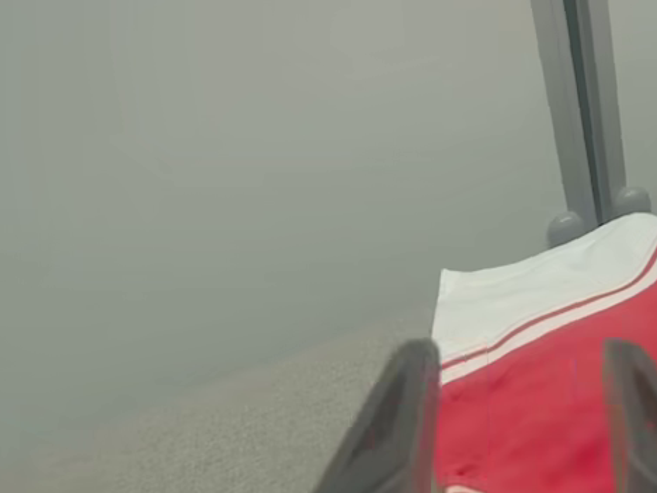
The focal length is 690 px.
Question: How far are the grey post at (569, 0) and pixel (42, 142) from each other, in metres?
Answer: around 0.425 m

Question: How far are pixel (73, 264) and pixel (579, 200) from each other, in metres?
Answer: around 0.438 m

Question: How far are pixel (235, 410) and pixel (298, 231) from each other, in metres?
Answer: around 0.313 m

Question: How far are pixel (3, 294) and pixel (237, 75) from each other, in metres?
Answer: around 0.252 m

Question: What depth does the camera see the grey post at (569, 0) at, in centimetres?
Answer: around 57.9 cm

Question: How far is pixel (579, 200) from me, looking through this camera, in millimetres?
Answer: around 645 mm

